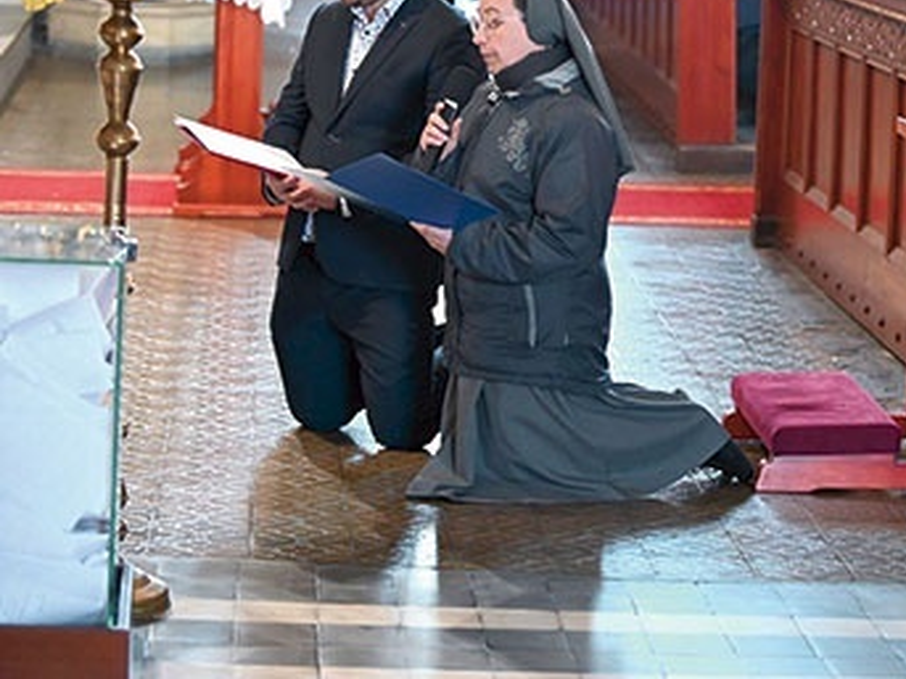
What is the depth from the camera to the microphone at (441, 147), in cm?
625.8
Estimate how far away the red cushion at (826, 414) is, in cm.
646.5
